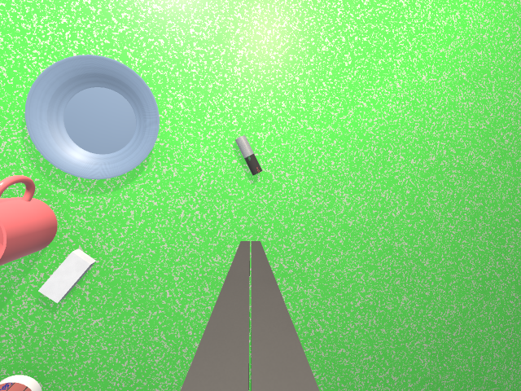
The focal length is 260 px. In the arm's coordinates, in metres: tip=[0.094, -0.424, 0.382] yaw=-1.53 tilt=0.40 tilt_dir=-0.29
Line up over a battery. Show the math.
Battery: pixel (248, 155)
Where the gripper would land: (227, 205)
Gap right in the image ≈ 0.033 m
Gap up in the image ≈ 0.083 m
Image right, in the arm's axes = (cos(yaw), sin(yaw)) = (cos(-1.53), sin(-1.53)) = (0.041, -0.999)
Image up, in the arm's axes = (-sin(yaw), cos(yaw)) = (0.999, 0.041)
Move = gap right * image right + gap up * image up = 0.033 * (0.041, -0.999) + 0.083 * (0.999, 0.041) = (0.084, -0.030) m
Target = tip + move = (0.094, -0.424) + (0.084, -0.030) = (0.178, -0.454) m
Distance to move = sqrt(0.084^2 + (-0.030)^2) = 0.089 m
Already lined up (within 0.02 m)? 0.089 >= 0.02, so no
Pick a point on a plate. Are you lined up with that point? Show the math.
Plate: pixel (92, 116)
Where the gripper would land: (227, 205)
Gap right in the image ≈ -0.202 m
Gap up in the image ≈ 0.137 m
Image right, in the arm's axes = (cos(yaw), sin(yaw)) = (cos(-1.53), sin(-1.53)) = (0.041, -0.999)
Image up, in the arm's axes = (-sin(yaw), cos(yaw)) = (0.999, 0.041)
Move = gap right * image right + gap up * image up = -0.202 * (0.041, -0.999) + 0.137 * (0.999, 0.041) = (0.129, 0.207) m
Target = tip + move = (0.094, -0.424) + (0.129, 0.207) = (0.223, -0.217) m
Distance to move = sqrt(0.129^2 + 0.207^2) = 0.244 m
Lined up (within 0.02 m)? 0.244 >= 0.02, so no
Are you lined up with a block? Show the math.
Block: pixel (67, 275)
Where the gripper would land: (227, 205)
Gap right in the image ≈ -0.235 m
Gap up in the image ≈ -0.099 m
Image right, in the arm's axes = (cos(yaw), sin(yaw)) = (cos(-1.53), sin(-1.53)) = (0.041, -0.999)
Image up, in the arm's axes = (-sin(yaw), cos(yaw)) = (0.999, 0.041)
Move = gap right * image right + gap up * image up = -0.235 * (0.041, -0.999) + (-0.099) * (0.999, 0.041) = (-0.109, 0.231) m
Target = tip + move = (0.094, -0.424) + (-0.109, 0.231) = (-0.015, -0.193) m
Distance to move = sqrt((-0.109)^2 + 0.231^2) = 0.255 m
Lined up (within 0.02 m)? 0.255 >= 0.02, so no
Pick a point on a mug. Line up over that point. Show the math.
Mug: pixel (24, 221)
Where the gripper would land: (227, 205)
Gap right in the image ≈ -0.259 m
Gap up in the image ≈ -0.011 m
Image right, in the arm's axes = (cos(yaw), sin(yaw)) = (cos(-1.53), sin(-1.53)) = (0.041, -0.999)
Image up, in the arm's axes = (-sin(yaw), cos(yaw)) = (0.999, 0.041)
Move = gap right * image right + gap up * image up = -0.259 * (0.041, -0.999) + (-0.011) * (0.999, 0.041) = (-0.022, 0.258) m
Target = tip + move = (0.094, -0.424) + (-0.022, 0.258) = (0.072, -0.166) m
Distance to move = sqrt((-0.022)^2 + 0.258^2) = 0.259 m
Already lined up (within 0.02 m)? 0.259 >= 0.02, so no
